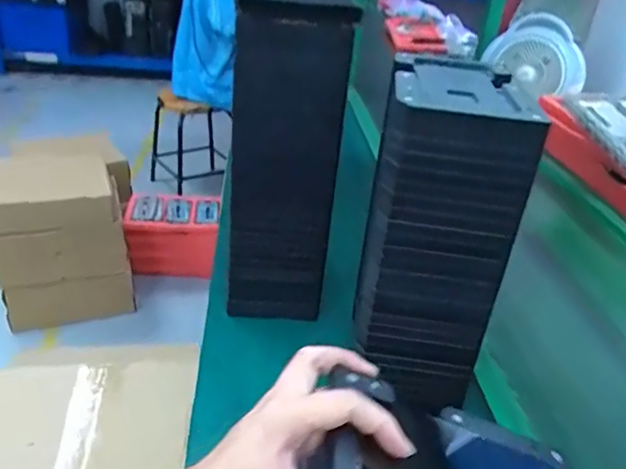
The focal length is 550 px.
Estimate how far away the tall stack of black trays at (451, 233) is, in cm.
52.3
